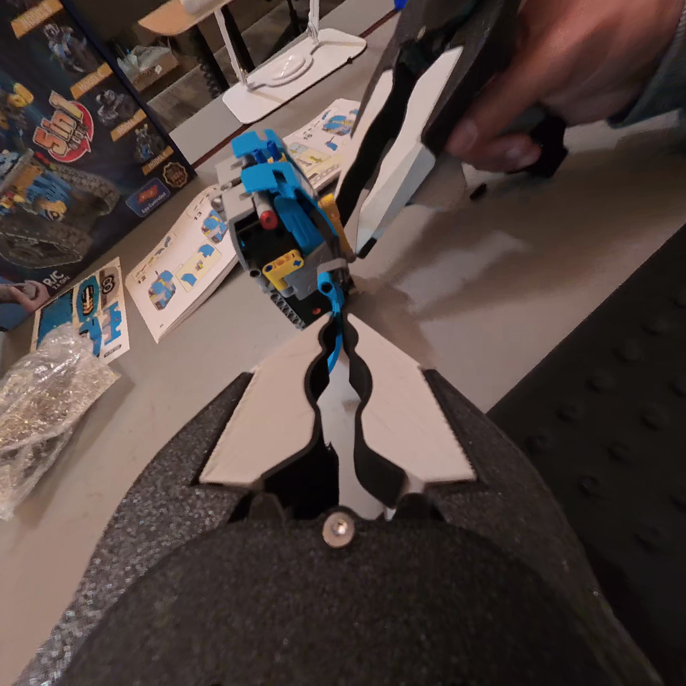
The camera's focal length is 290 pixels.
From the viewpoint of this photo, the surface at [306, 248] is 155 mm away.
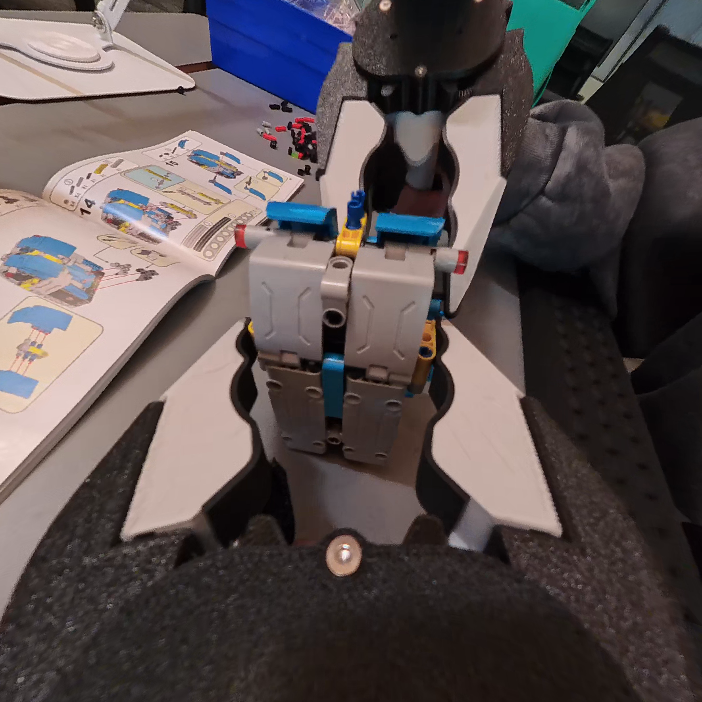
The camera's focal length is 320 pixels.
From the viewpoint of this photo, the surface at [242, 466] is 70 mm away.
